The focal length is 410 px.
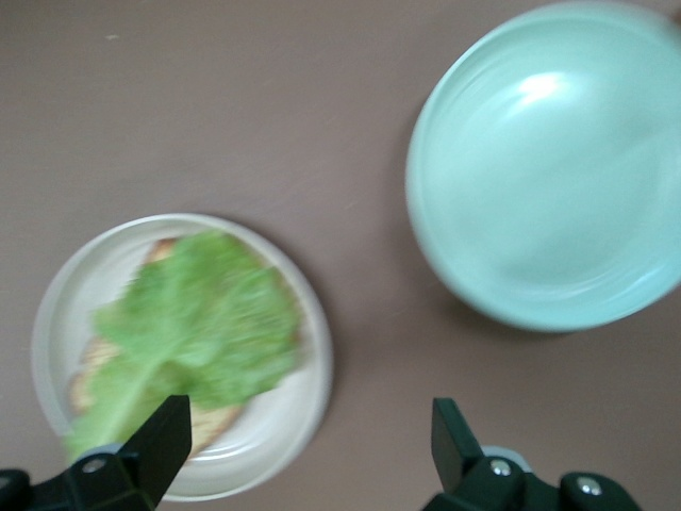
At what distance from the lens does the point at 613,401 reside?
297 millimetres

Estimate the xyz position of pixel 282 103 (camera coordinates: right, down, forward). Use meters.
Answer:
(-0.043, -0.108, 0.289)

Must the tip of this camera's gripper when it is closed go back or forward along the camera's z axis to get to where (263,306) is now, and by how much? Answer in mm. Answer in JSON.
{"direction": "forward", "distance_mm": 109}

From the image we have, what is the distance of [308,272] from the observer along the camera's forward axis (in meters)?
0.298

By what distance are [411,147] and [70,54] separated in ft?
0.825

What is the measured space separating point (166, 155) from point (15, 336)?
18.1cm

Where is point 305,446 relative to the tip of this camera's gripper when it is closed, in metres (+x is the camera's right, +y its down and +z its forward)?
(-0.017, 0.083, 0.145)

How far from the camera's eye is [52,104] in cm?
29.5

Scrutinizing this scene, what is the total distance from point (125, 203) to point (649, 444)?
1.385 feet

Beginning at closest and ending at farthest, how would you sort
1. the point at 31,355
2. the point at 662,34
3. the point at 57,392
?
the point at 662,34 → the point at 57,392 → the point at 31,355

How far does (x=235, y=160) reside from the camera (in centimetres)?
29.4

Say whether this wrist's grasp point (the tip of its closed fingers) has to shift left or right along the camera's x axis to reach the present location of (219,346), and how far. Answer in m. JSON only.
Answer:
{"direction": "left", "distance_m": 0.067}

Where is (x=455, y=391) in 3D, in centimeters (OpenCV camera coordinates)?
(8.2, 9.8, 30.0)

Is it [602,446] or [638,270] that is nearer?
[638,270]

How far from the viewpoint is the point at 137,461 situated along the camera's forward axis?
0.371ft

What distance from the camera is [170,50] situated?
28.9 centimetres

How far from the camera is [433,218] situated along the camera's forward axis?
27.5 cm

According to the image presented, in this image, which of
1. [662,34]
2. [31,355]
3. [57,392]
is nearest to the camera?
[662,34]

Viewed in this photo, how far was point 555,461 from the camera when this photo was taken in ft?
0.992

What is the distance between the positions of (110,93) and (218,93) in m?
0.079

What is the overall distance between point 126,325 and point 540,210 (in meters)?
0.283

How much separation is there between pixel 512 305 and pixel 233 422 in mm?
213

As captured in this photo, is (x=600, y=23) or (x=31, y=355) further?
(x=31, y=355)

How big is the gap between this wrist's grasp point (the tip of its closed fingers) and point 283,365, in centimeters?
11.8

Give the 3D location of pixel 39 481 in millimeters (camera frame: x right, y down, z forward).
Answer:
(-236, 175, 318)

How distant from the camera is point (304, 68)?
28.6cm

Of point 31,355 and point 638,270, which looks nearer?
point 638,270
